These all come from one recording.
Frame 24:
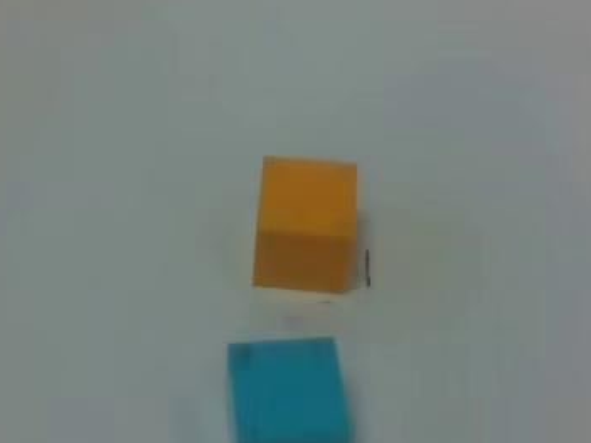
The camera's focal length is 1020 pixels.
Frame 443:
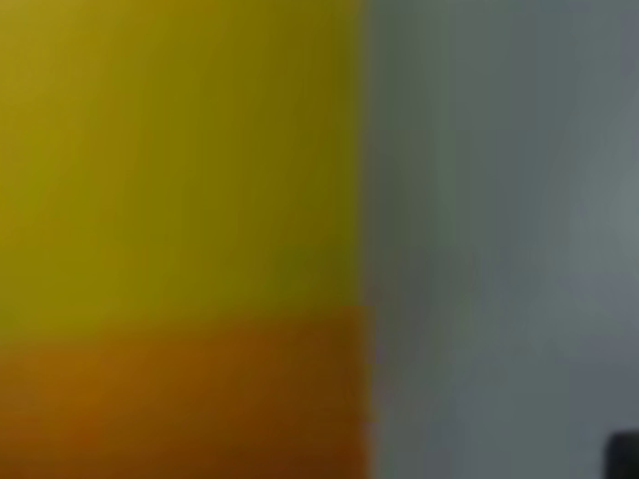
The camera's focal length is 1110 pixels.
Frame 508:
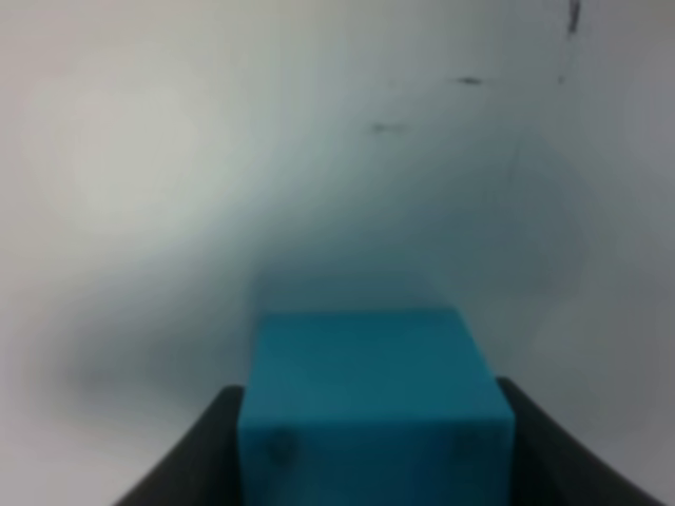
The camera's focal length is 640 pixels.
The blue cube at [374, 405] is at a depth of 4 inches.
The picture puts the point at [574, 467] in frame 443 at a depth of 6 inches.
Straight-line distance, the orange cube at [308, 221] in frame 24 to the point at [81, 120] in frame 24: 6 inches.
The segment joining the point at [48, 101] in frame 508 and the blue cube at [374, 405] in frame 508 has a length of 3 inches.
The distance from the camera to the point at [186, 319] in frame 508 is 5 inches.
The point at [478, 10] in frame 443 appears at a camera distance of 5 inches.
